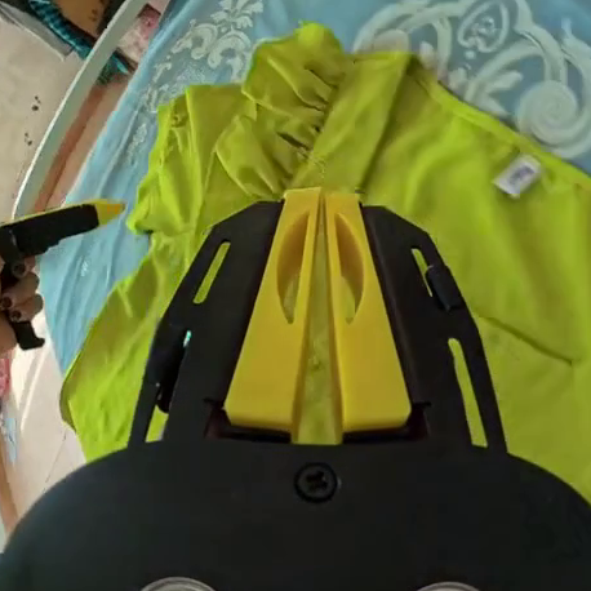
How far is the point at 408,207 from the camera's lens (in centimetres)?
25.7

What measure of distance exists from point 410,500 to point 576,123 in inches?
10.45

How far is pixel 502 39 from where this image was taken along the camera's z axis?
212 mm

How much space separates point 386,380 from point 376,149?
0.808 ft

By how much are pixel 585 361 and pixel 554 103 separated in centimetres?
17.9

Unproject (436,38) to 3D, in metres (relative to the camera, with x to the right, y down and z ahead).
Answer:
(0.127, -0.221, 0.247)

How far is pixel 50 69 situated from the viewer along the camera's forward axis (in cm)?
203.0

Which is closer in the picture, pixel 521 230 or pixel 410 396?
pixel 410 396

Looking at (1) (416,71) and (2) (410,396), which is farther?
(1) (416,71)

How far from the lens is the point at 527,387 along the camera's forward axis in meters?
0.20

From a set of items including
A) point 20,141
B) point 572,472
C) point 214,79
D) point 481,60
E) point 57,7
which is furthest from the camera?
point 20,141

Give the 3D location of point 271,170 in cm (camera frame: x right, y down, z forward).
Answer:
(-2.2, -10.9, 30.6)

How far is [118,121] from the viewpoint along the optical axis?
561mm

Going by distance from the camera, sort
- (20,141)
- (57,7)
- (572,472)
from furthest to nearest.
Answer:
(20,141)
(57,7)
(572,472)

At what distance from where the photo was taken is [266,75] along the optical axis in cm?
28.9

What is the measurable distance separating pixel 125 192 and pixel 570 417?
57.6 cm

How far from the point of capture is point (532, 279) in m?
0.20

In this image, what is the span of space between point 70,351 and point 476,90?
651mm

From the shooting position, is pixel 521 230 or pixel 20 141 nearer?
pixel 521 230

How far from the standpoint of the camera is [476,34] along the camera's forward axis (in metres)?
0.23

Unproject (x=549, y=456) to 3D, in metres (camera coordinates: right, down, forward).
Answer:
(0.154, 0.111, 0.188)

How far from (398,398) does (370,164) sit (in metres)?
0.24

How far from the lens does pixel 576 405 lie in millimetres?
181
